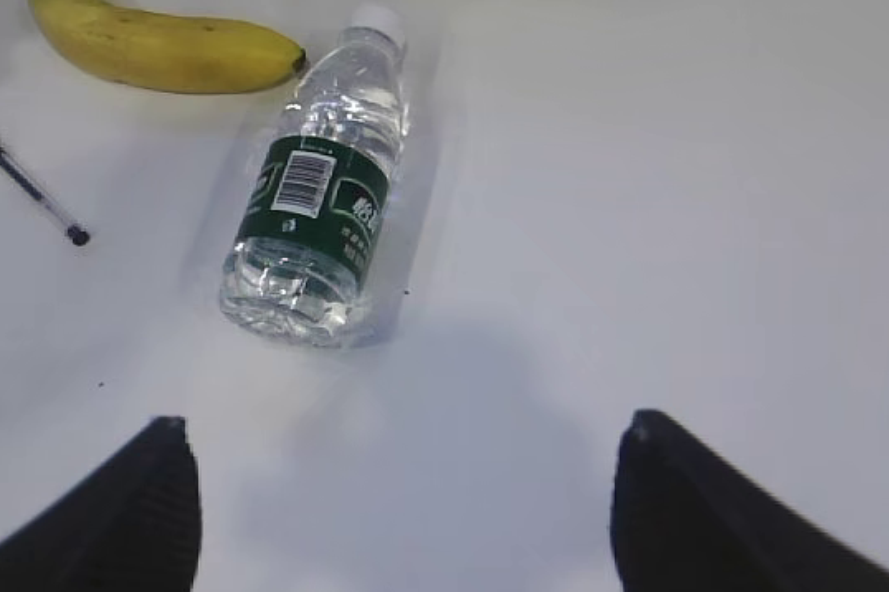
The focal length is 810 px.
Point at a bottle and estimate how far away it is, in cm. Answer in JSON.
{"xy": [319, 190], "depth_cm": 35.6}
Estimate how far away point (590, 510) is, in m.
0.335
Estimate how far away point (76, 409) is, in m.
0.391
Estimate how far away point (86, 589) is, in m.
0.082
